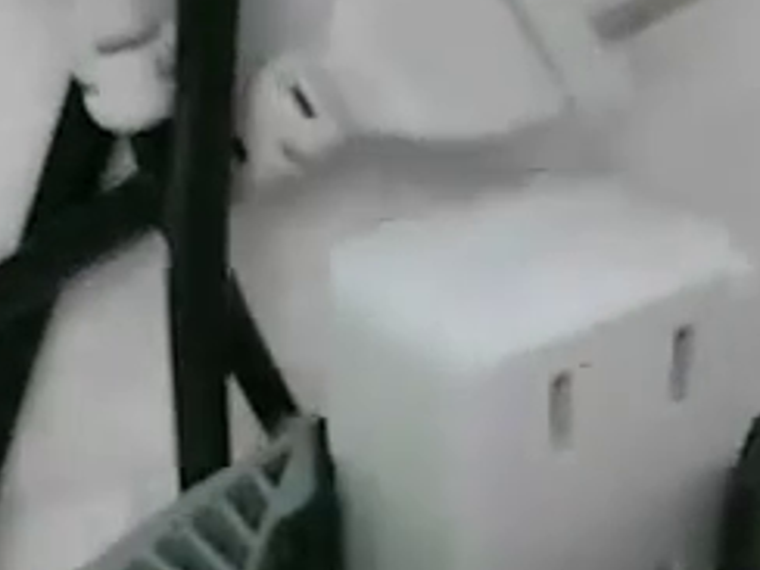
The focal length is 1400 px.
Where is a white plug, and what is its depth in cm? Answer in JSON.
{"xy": [537, 365], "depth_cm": 9.5}
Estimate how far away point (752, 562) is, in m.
0.102
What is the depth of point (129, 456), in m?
0.130
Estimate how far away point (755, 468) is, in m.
0.109
